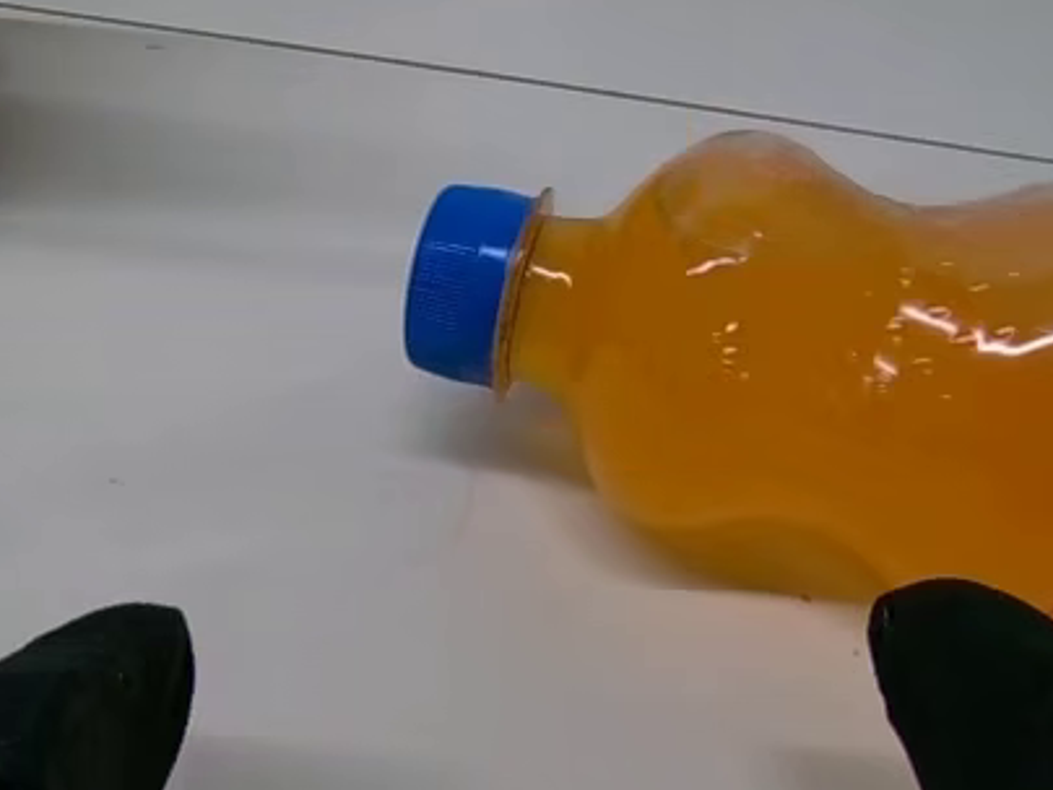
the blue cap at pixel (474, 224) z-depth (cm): 15
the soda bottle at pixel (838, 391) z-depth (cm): 13
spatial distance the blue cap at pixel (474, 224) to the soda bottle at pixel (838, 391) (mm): 55
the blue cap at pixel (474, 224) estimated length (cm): 3
